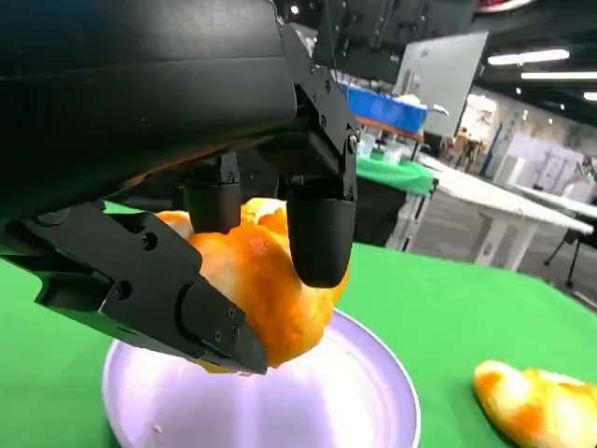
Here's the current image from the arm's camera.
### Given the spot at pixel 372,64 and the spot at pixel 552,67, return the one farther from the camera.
the spot at pixel 552,67

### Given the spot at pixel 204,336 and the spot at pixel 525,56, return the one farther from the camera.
the spot at pixel 525,56

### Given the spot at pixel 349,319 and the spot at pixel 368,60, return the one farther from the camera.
the spot at pixel 368,60

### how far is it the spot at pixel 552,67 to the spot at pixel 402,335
roughly 6.46 m

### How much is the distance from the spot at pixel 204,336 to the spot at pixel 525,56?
roughly 6.74 m

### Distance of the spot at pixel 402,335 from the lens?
roughly 0.36 m

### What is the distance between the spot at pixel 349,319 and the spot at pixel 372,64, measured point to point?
roughly 2.32 m

